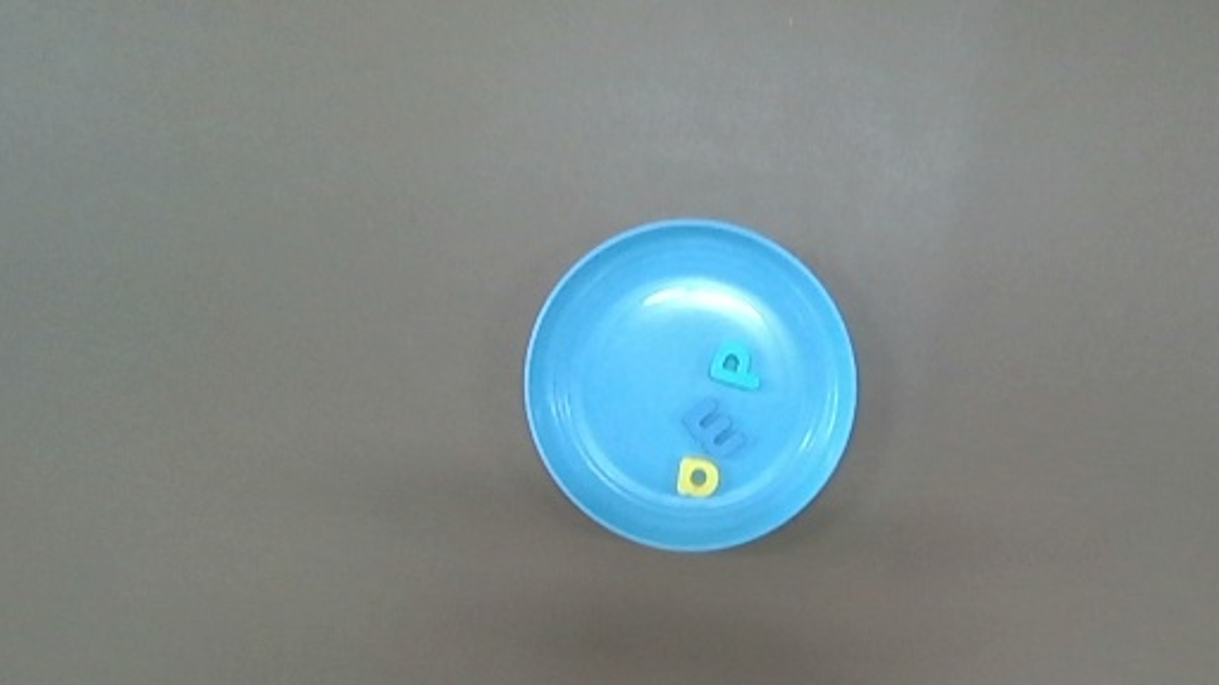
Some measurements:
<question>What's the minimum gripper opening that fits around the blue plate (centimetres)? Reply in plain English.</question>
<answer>Just about 20cm.</answer>
